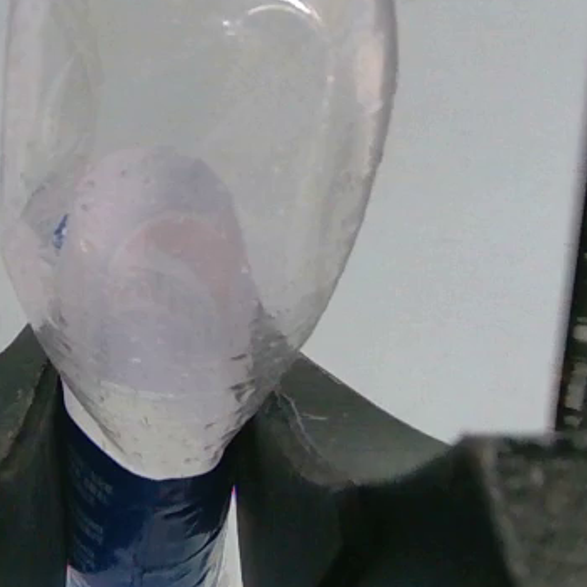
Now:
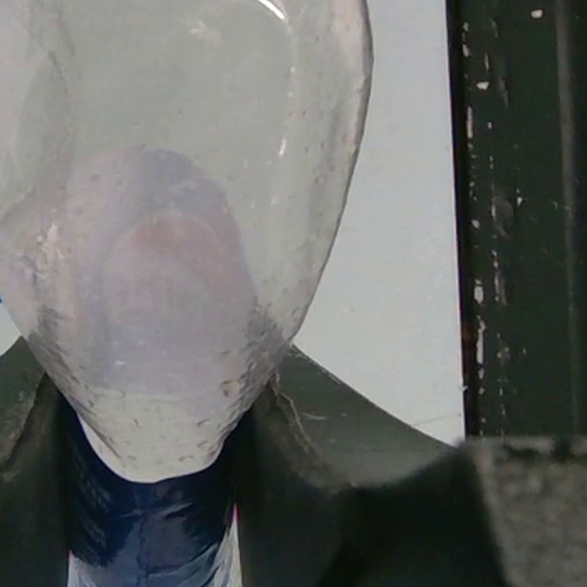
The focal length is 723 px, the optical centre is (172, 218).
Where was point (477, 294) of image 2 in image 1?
[582, 333]
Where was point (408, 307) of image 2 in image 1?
[503, 333]
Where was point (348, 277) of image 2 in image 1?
[442, 290]
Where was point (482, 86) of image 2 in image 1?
out of view
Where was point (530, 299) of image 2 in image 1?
out of view
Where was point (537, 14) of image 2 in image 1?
out of view
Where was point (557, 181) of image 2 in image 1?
out of view
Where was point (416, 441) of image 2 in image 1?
on the gripper
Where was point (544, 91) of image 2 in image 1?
out of view
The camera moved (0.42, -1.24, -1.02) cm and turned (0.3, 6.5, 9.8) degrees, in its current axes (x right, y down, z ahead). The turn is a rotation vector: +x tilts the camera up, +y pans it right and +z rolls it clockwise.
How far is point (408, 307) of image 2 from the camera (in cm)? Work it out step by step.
Match in image 1: (503, 333)
Lens distortion: small
With the camera's turn undone = (503, 333) rotated by (-0.3, -6.5, -9.8) degrees = (423, 283)
Shift in y = 283 - 307 = -24 px
Pixels from centre = 283 - 218 = 65 px
Depth = (focal length · move down - pixels from centre · move ahead) / shift = (723 · (-1.24) - 65 · (-1.02)) / (-24) = (-896.52 - (-66.3)) / (-24) = -830.22 / (-24) = 34.6 cm
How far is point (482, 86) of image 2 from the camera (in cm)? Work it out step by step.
Match in image 1: out of view, so can't triangulate
Depth ≈ 32.9 cm
